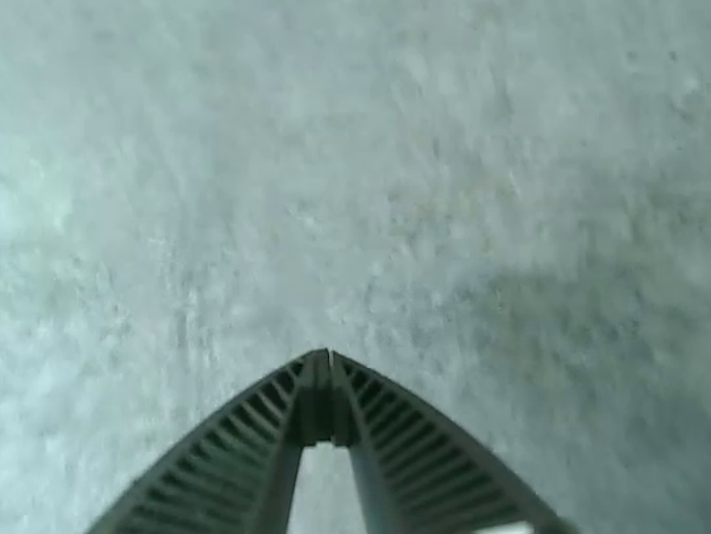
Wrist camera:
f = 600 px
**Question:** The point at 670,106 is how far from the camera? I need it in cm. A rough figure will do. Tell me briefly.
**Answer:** That's 22 cm.

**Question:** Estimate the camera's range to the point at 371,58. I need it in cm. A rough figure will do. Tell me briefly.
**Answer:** Depth: 24 cm.

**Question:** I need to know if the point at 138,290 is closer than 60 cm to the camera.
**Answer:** Yes

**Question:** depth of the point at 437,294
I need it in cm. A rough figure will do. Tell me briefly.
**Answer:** 22 cm from the camera.

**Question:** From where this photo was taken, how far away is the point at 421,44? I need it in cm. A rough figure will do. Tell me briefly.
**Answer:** I'd say 24 cm.

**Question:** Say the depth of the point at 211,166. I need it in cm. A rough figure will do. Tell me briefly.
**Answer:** I'd say 24 cm.

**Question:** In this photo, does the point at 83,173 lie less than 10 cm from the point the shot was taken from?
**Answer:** No

